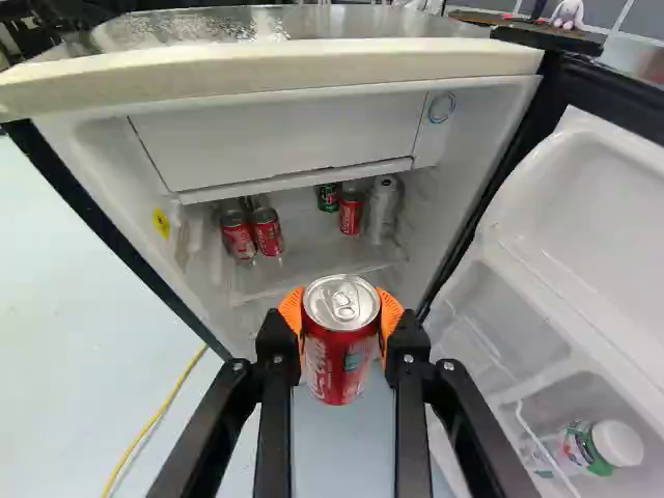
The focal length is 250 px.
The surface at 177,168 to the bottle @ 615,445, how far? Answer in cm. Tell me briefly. It comes to 53.5 cm.
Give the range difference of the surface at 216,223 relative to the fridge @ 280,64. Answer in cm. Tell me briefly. The surface at 216,223 is farther by 33.1 cm.
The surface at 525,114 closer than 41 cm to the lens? yes
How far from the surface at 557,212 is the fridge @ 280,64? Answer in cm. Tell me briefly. That's roughly 29.4 cm.
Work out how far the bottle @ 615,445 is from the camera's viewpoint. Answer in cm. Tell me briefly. Depth: 22.4 cm.
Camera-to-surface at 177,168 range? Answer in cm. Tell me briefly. Maybe 27.9 cm.
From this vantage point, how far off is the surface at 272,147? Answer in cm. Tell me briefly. Around 29.6 cm.
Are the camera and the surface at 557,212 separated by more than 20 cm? yes
